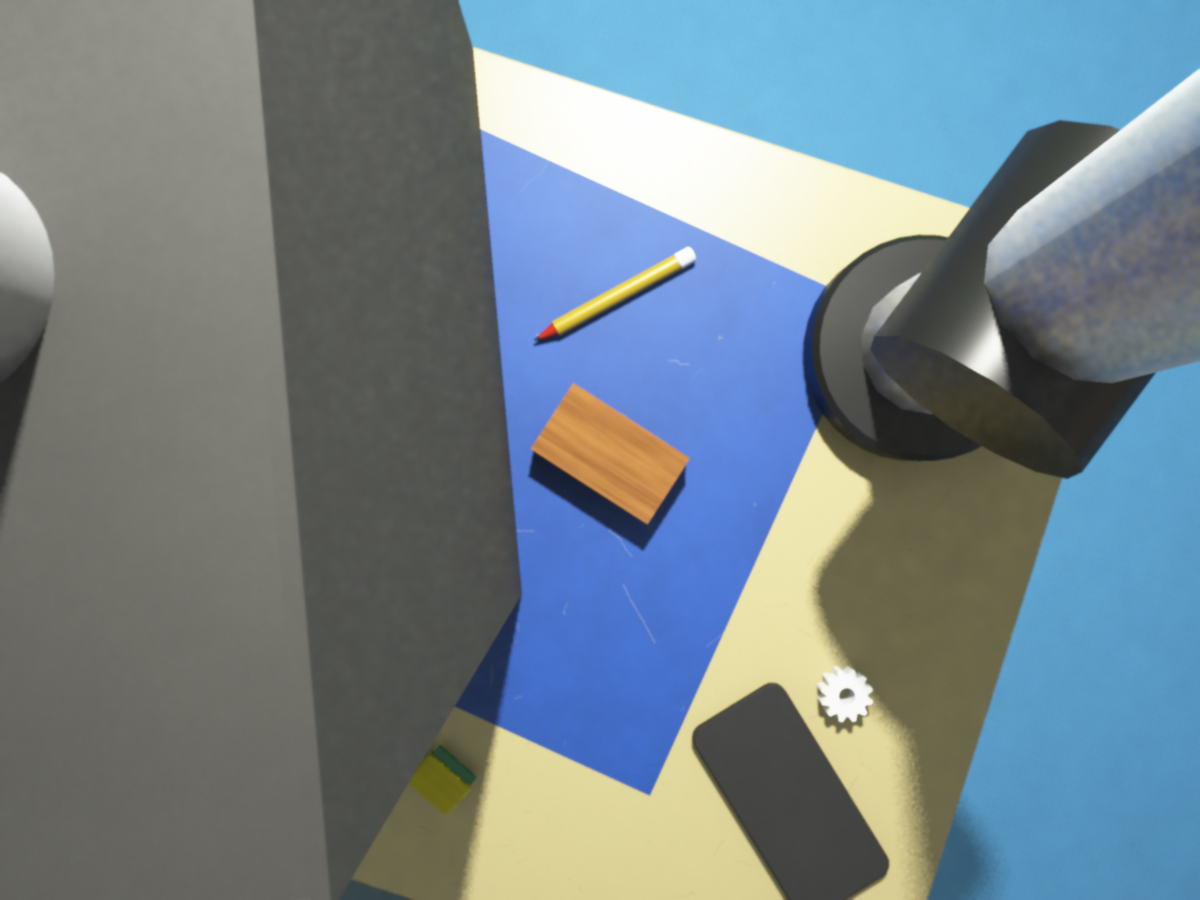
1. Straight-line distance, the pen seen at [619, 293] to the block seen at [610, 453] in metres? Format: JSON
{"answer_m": 0.104}
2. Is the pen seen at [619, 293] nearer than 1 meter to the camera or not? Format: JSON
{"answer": true}
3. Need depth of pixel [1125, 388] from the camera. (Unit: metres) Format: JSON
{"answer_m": 0.412}
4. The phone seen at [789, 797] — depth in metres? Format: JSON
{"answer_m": 0.638}
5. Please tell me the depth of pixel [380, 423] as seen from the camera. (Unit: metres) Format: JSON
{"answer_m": 0.269}
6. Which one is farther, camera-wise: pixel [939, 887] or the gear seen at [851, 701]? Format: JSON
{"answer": "pixel [939, 887]"}
